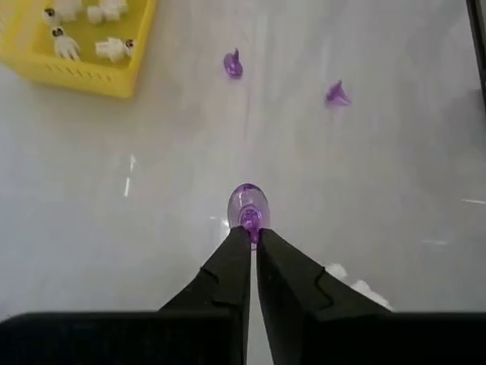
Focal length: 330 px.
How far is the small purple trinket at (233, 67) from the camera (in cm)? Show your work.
Actual size ≈ 2.4 cm
Opposite edges: (229, 52), (236, 78)
Size in the image = √((236 - 229)² + (78 - 52)²) = 27 px
Depth = focal length × actual size / size in the image = 330 × 2.4 / 27 = 29.3 cm
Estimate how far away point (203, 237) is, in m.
0.250
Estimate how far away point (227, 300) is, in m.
0.062
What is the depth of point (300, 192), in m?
0.270
